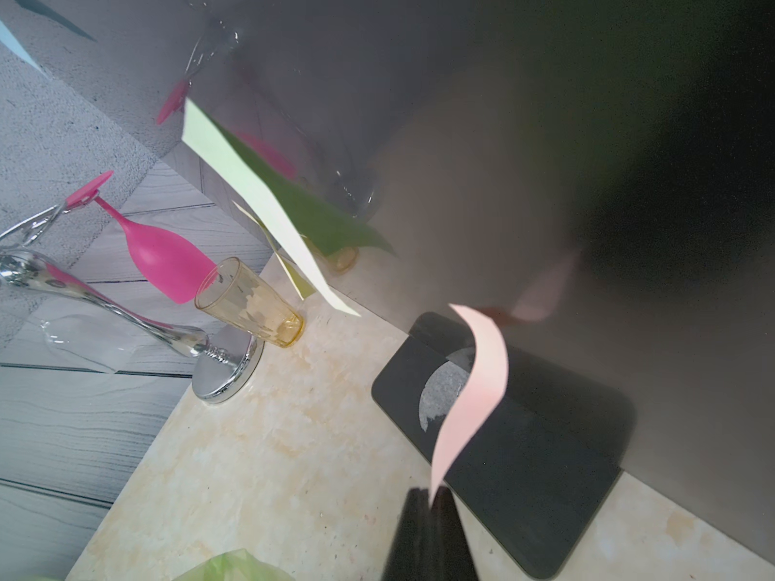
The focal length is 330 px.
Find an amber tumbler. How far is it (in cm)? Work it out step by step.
Location: (248, 301)
Opposite edges: (241, 329), (265, 282)
Size in pixels = √((265 - 241)² + (329 - 282)²) = 53 px
Actual size ≈ 7.1 cm
Depth = focal length · actual size / size in pixels = 330 · 7.1 / 53 = 44.2 cm
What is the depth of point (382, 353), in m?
0.422
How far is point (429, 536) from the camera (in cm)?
7.2
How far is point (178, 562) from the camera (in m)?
0.418
